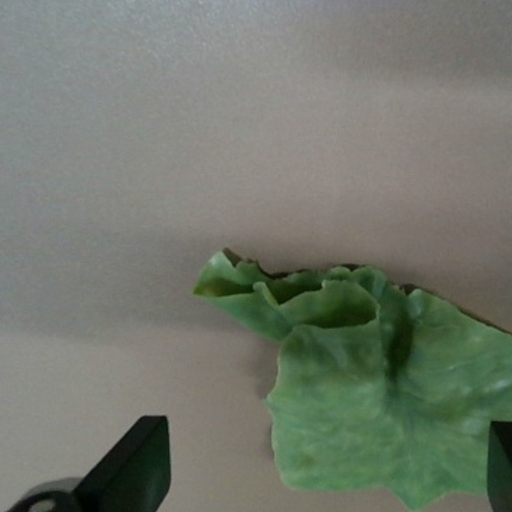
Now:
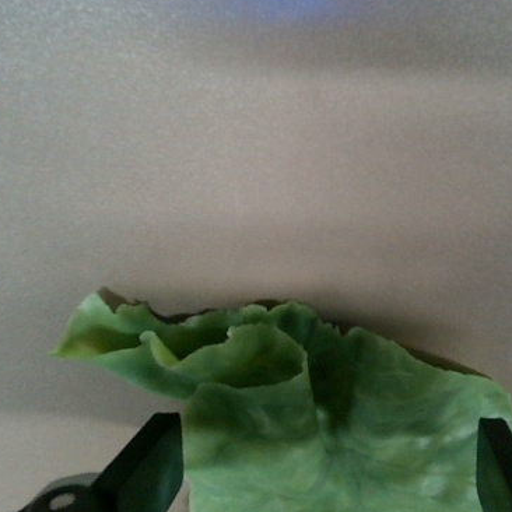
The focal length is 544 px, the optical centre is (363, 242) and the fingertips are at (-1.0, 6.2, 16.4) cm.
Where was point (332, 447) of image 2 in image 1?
[392, 389]
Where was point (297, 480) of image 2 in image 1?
[364, 409]
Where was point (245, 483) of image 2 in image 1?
[321, 414]
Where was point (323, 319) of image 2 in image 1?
[392, 282]
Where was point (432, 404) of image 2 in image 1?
[476, 357]
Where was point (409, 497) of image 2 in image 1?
[453, 434]
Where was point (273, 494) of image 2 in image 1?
[342, 426]
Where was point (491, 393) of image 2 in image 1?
out of view
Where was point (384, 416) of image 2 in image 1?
[437, 358]
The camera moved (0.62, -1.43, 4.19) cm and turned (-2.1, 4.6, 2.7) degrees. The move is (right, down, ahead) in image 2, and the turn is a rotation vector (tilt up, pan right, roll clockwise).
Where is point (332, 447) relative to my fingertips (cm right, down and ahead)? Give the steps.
Same point in image 1: (392, 389)
Lens distortion: small
With the camera's turn undone = (392, 389) rotated by (2.1, -4.6, -2.7) degrees = (355, 367)
Parallax in y = 367 - 447 = -80 px
Pixels from centre = 367 - 242 = 125 px
Depth = (focal length × move down - pixels from centre × move ahead) / parallax = (544 × (-1.43) - 125 × 4.19) / (-80) = (-777.92 - 523.75) / (-80) = -1301.67 / (-80) = 16.3 cm
Right of the camera = (x - centre x) × depth / focal length = (332 - 363) × 16.3 / 544 = -0.9 cm
Down from the camera = (y - centre y) × depth / focal length = (447 - 242) × 16.3 / 544 = 6.1 cm
From the fingertips = (right, down, depth) - fingertips = (-0.9, 6.1, 16.3) - (-1.0, 6.2, 16.4) = (0.1, -0.1, -0.1) cm
Between the fingers? yes
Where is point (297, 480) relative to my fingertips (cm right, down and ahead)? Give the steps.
Same point in image 1: (364, 409)
Lens distortion: small
With the camera's turn undone = (364, 409) rotated by (2.1, -4.6, -2.7) degrees = (328, 389)
Parallax in y = 389 - 480 = -91 px
Pixels from centre = 389 - 242 = 147 px
Depth = (focal length × move down - pixels from centre × move ahead) / parallax = (544 × (-1.43) - 147 × 4.19) / (-91) = (-777.92 - 615.93) / (-91) = -1393.85 / (-91) = 15.3 cm
Right of the camera = (x - centre x) × depth / focal length = (297 - 363) × 15.3 / 544 = -1.9 cm
Down from the camera = (y - centre y) × depth / focal length = (480 - 242) × 15.3 / 544 = 6.7 cm
From the fingertips = (right, down, depth) - fingertips = (-1.9, 6.7, 15.3) - (-1.0, 6.2, 16.4) = (-0.9, 0.5, -1.1) cm
Between the fingers? yes
